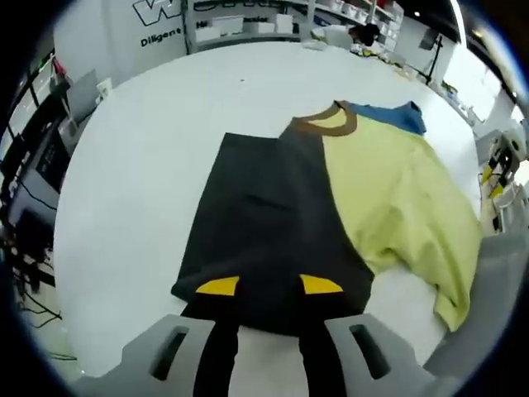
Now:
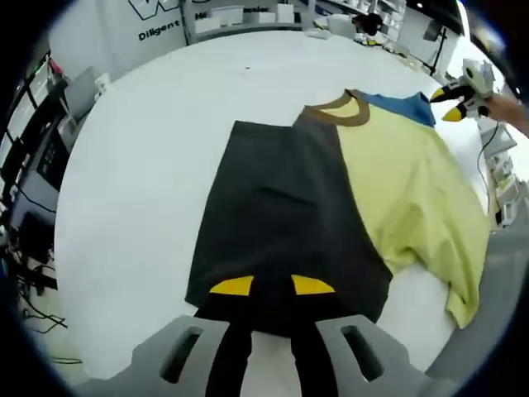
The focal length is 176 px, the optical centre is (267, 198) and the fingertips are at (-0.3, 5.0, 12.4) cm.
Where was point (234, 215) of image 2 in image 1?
[221, 219]
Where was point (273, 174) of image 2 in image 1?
[258, 183]
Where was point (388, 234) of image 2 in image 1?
[368, 236]
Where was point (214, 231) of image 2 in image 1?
[203, 234]
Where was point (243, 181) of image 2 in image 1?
[230, 189]
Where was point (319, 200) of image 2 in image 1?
[301, 206]
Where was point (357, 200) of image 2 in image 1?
[338, 205]
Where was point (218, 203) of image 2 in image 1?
[208, 208]
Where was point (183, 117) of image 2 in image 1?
[179, 128]
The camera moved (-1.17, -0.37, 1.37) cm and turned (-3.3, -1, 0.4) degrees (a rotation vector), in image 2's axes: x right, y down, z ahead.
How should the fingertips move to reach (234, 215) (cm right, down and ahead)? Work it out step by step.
Match in image 1: (221, 219)
Lens distortion: small
With the camera's turn undone = (221, 219) rotated by (3.3, 1, -0.4) degrees = (225, 209)
Parallax in x = 225 - 234 = -9 px, too small to triangulate
Depth ≈ 14.7 cm
Right of the camera = (x - centre x) * depth / focal length = (234 - 267) * 14.7 / 176 = -2.8 cm
Down from the camera = (y - centre y) * depth / focal length = (215 - 198) * 14.7 / 176 = 1.4 cm
From the fingertips = (right, down, depth) - fingertips = (-2.8, 1.4, 14.7) - (-0.3, 5.0, 12.4) = (-2.5, -3.6, 2.3) cm
Would the fingertips close on that exact spot? no
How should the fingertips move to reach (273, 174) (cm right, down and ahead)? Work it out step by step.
Match in image 1: (258, 183)
Lens distortion: small
With the camera's turn undone = (258, 183) rotated by (3.3, 1, -0.4) degrees = (261, 173)
Parallax in x = 261 - 273 = -12 px
Pixels from centre = 261 - 267 = -6 px
Depth = (focal length * move right - pixels from centre * move ahead) / parallax = (176 * (-1.17) - (-6) * 1.37) / (-12) = (-205.92 - (-8.22)) / (-12) = -197.7 / (-12) = 16.5 cm
Right of the camera = (x - centre x) * depth / focal length = (273 - 267) * 16.5 / 176 = 0.6 cm
Down from the camera = (y - centre y) * depth / focal length = (174 - 198) * 16.5 / 176 = -2.2 cm
From the fingertips = (right, down, depth) - fingertips = (0.6, -2.2, 16.5) - (-0.3, 5.0, 12.4) = (0.9, -7.2, 4.1) cm
Would the fingertips close on that exact spot? no
